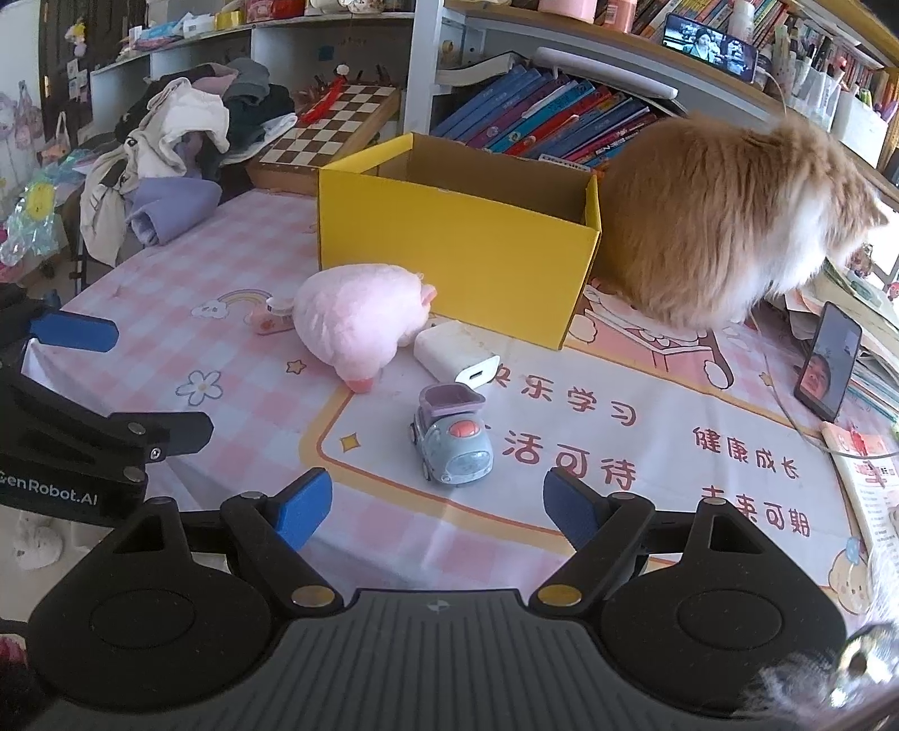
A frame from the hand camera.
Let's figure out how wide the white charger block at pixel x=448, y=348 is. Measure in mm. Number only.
60
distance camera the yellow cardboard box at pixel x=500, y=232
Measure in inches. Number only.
11.9
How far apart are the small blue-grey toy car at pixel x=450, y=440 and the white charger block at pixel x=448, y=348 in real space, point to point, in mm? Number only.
91
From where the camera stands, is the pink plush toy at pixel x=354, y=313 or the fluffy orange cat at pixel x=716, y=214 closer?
pink plush toy
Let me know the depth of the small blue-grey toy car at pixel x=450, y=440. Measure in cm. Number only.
23.0
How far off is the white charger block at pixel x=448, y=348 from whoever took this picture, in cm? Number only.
30.2
